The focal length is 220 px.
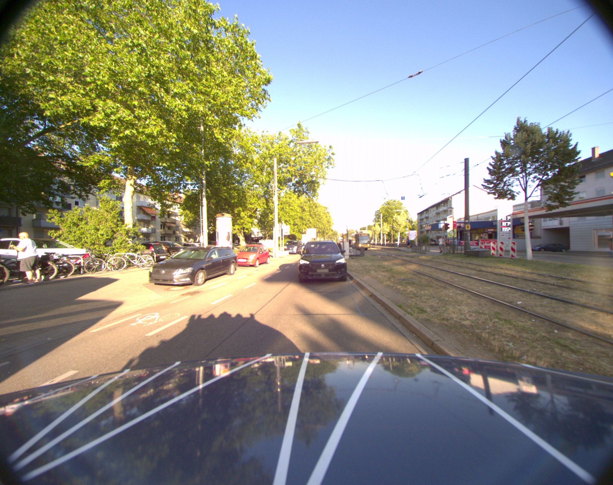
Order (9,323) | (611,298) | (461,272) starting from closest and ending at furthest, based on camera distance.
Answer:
(9,323), (611,298), (461,272)

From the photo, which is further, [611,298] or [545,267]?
[545,267]

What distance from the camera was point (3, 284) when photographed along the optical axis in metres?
7.05

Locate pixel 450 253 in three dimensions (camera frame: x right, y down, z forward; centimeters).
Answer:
(1421, 90, 2147)

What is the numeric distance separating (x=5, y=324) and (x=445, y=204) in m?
88.4

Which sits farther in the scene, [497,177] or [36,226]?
[36,226]

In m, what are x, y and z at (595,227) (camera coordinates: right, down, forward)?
(41.45, -2.54, 30.97)

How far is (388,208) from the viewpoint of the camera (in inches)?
2986

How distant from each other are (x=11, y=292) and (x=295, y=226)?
51.4 metres

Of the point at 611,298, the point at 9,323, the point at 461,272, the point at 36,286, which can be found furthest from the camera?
the point at 461,272

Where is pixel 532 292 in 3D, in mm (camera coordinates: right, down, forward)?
(6776, 1418, 6486)

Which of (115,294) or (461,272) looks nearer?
(115,294)

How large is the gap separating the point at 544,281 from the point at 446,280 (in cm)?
362

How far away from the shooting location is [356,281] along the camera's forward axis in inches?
322

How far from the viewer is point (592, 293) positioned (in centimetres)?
632

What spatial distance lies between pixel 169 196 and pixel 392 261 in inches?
922

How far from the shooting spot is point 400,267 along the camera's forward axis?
12.6 metres

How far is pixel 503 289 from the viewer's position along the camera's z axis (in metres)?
6.76

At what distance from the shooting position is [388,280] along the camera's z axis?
8.16 m

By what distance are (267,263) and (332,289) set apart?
9.66 meters

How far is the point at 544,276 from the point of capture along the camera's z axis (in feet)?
29.2

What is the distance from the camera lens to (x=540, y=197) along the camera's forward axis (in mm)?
11793

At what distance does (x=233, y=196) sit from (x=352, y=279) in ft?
64.6
